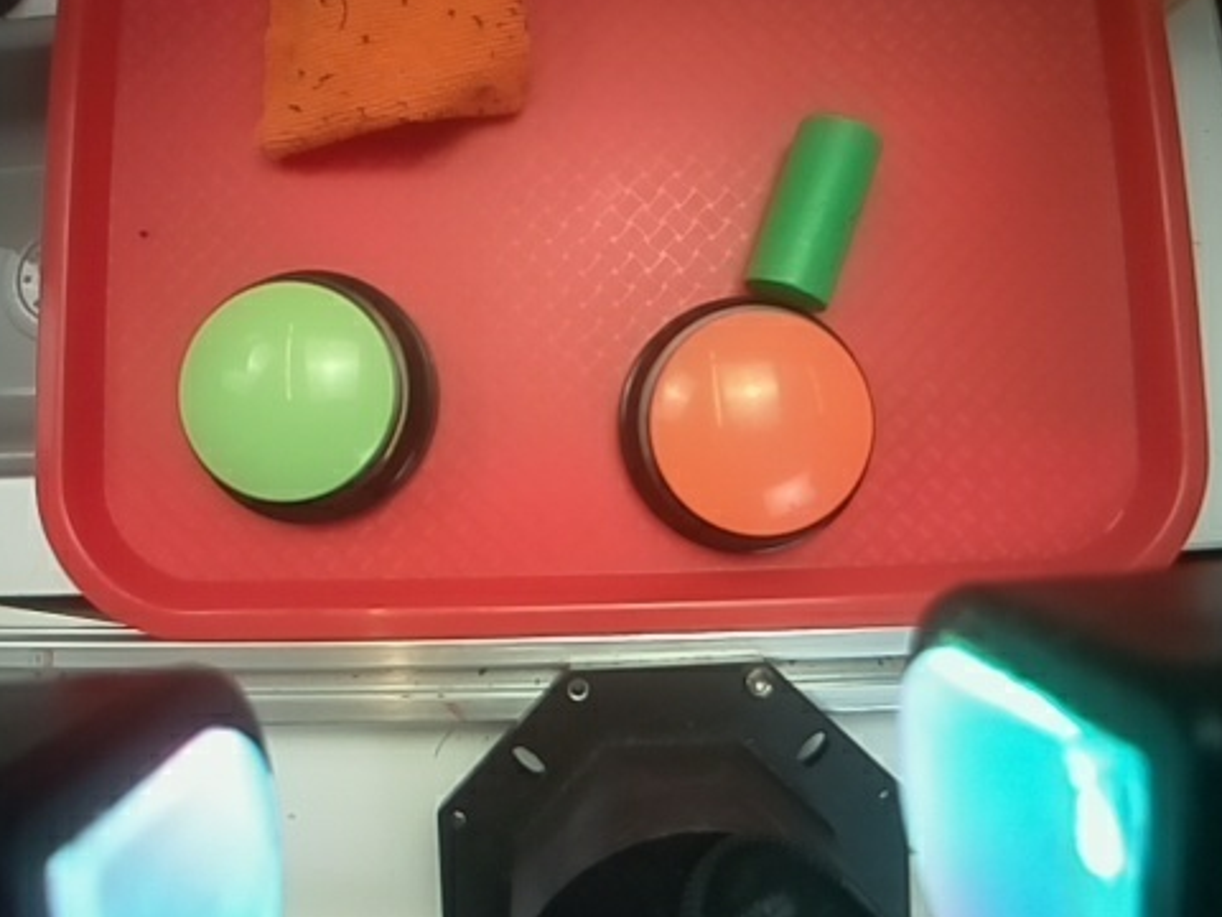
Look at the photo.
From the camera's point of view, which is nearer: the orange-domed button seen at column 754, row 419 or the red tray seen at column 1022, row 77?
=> Closer: the orange-domed button
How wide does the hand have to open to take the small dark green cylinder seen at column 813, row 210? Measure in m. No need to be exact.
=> 0.03 m
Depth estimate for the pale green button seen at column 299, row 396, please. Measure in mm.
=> 267 mm.
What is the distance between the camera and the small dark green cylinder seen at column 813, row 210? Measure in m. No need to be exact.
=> About 0.28 m from the camera.
